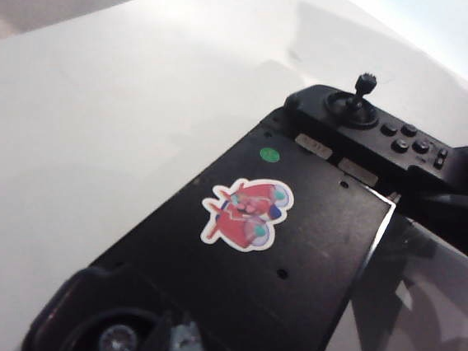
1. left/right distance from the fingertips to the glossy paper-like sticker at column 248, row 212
2.4 centimetres to the right
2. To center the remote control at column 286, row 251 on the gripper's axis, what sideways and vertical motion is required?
3.9 centimetres to the right / 2.1 centimetres down
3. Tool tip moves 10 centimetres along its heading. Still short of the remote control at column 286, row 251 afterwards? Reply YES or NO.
NO
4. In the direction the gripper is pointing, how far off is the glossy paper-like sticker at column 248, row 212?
About 6.8 centimetres
